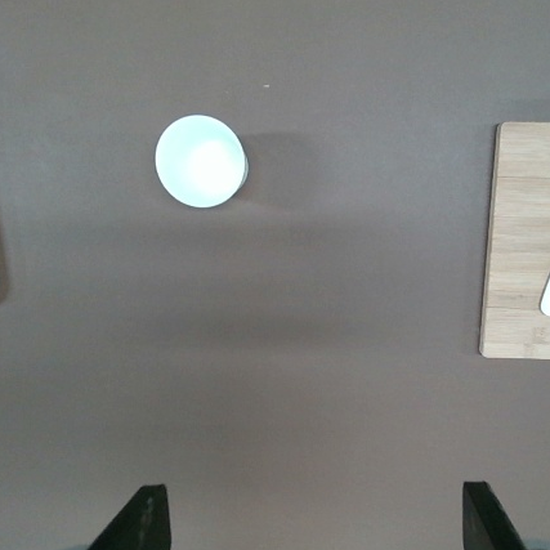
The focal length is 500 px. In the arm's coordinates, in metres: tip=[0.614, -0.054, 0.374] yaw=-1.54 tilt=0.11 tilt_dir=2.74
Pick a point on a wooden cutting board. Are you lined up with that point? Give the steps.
Wooden cutting board: at (524, 256)
Where the gripper would land: (350, 290)
Offset right in the image ~ 0.178 m
Offset up in the image ~ 0.037 m
Image right, in the arm's axes = (cos(yaw), sin(yaw)) = (cos(-1.54), sin(-1.54)) = (0.031, -1.000)
Image up, in the arm's axes = (-sin(yaw), cos(yaw)) = (1.000, 0.031)
Move = offset right * image right + offset up * image up = 0.178 * (0.031, -1.000) + 0.037 * (1.000, 0.031) = (0.043, -0.177) m
Target = tip + move = (0.614, -0.054) + (0.043, -0.177) = (0.657, -0.231) m
Distance to move = sqrt(0.043**2 + (-0.177)**2) = 0.182 m
Lined up (within 0.02 m)? 0.182 >= 0.02, so no
